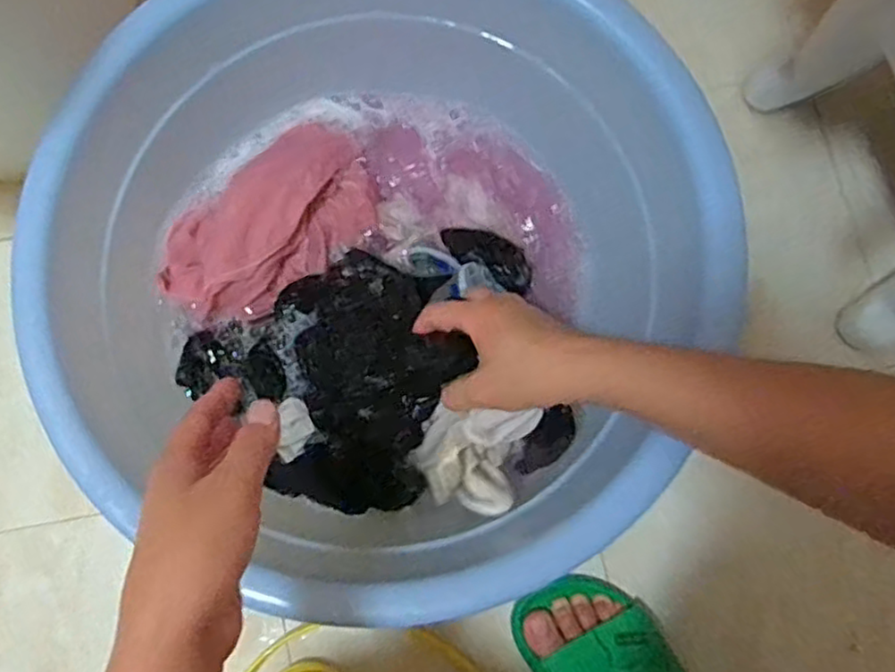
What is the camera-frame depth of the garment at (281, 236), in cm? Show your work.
Edge pixels: (162, 294), (361, 150)
Real size across the line of sight: about 22.6 cm
Size in the image = sqrt((361 - 162)^2 + (294 - 150)^2) = 246 px
Focal length: about 690 px
Distance from the camera = focal length * real size / size in the image = 690 * 22.6 / 246 = 63.4 cm
